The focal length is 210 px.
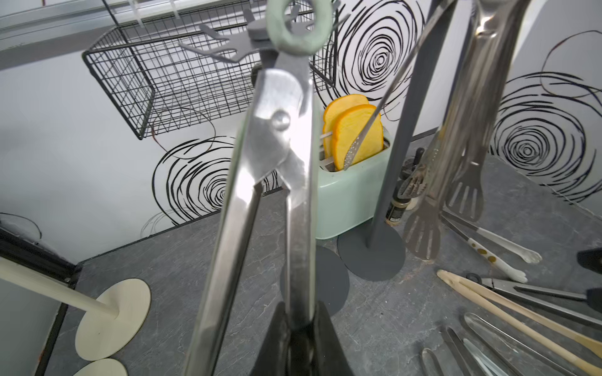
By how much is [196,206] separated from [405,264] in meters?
0.53

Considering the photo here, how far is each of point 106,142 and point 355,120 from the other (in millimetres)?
484

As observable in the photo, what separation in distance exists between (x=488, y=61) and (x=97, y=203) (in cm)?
69.6

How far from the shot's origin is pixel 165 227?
0.58 metres

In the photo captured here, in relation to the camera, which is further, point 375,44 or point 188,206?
point 188,206

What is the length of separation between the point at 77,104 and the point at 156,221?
29.7 centimetres

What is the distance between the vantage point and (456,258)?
0.42 meters

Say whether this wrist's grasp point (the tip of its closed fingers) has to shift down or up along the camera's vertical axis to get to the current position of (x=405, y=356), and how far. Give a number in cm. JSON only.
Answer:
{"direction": "down", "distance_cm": 20.0}

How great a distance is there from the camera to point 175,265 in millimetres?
488

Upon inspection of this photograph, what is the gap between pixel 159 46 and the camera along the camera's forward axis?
1.066 ft

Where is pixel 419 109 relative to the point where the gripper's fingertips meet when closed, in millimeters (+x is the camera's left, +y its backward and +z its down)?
(-130, -132, -133)

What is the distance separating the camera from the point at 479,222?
1.532ft

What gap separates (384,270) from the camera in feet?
1.39

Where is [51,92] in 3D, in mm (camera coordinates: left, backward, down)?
(402, -341, -149)

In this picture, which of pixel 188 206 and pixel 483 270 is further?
pixel 188 206

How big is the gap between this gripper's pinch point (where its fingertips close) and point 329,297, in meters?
0.35

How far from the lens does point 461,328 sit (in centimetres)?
35.0

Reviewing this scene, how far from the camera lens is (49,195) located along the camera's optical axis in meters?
0.44

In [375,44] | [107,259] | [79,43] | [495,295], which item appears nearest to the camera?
[79,43]

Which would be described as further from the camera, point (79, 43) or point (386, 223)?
point (386, 223)

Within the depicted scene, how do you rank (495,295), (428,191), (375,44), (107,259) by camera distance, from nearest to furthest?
(428,191) → (495,295) → (375,44) → (107,259)

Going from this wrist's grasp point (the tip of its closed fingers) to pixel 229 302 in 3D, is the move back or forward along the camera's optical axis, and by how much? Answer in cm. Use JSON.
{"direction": "back", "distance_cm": 2.7}

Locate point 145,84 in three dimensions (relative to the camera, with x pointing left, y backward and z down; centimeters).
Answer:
(24.8, -34.0, -16.0)

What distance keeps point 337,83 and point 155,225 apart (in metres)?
0.59

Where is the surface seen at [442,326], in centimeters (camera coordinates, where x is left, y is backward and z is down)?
(-24.4, -35.5, 21.7)

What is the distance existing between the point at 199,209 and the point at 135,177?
165 mm

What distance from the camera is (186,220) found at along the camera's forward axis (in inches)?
23.41
